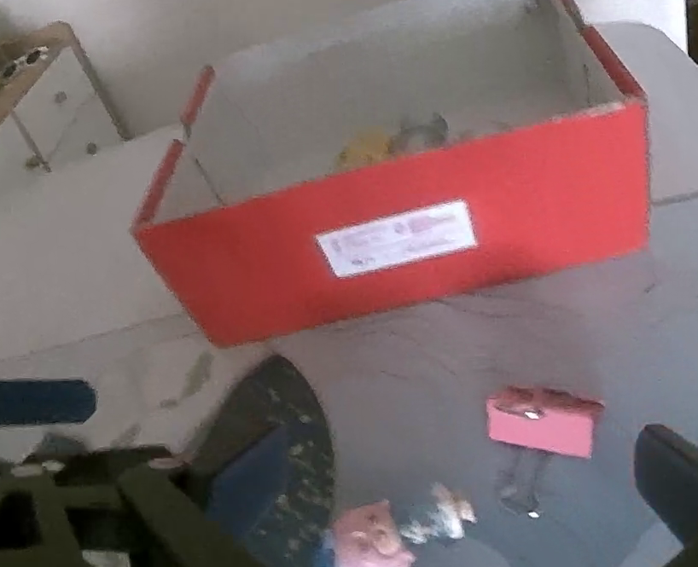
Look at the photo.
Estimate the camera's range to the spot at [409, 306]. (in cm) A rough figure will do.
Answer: approximately 39 centimetres
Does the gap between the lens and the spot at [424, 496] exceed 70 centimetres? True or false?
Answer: false
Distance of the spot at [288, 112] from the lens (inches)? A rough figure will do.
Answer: approximately 20 inches
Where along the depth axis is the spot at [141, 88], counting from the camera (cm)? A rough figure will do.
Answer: approximately 136 centimetres
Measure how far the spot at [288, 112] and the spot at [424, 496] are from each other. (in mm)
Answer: approximately 344 millimetres
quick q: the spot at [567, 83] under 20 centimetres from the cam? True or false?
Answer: false
